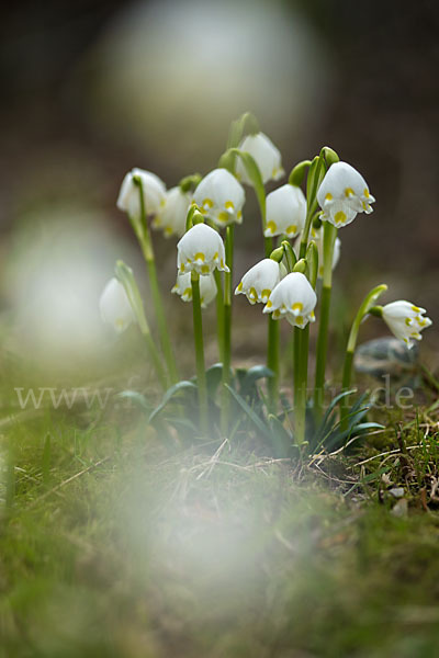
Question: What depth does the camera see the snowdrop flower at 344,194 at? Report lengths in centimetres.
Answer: Around 39.4cm

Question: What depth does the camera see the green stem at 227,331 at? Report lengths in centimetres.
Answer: Around 44.7cm

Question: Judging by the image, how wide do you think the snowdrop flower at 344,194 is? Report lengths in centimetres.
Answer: Around 2.4cm

